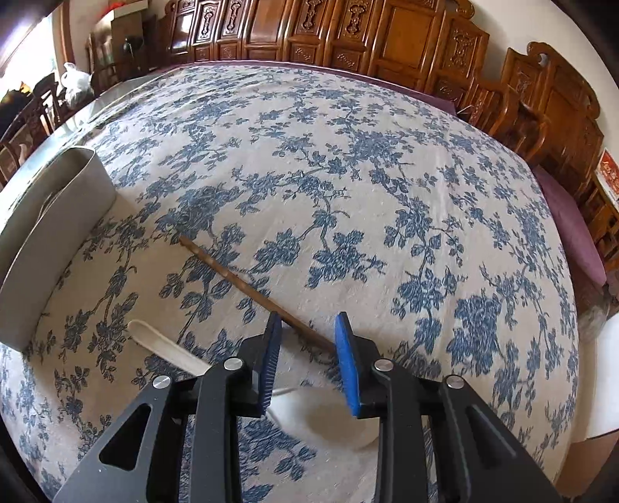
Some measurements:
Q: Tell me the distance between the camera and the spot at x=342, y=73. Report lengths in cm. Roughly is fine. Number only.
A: 77
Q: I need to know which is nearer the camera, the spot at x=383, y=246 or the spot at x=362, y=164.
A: spot at x=383, y=246
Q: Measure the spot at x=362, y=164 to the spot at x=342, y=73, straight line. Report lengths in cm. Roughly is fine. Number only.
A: 90
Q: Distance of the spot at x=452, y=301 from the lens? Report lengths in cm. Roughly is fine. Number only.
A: 14
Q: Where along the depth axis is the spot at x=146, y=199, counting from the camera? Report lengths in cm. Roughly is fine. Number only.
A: 17
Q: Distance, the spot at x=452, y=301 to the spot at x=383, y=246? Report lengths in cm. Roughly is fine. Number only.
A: 6
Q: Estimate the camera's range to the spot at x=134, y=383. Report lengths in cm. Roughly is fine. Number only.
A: 10
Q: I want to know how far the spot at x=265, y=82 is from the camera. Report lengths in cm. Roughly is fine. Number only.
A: 34
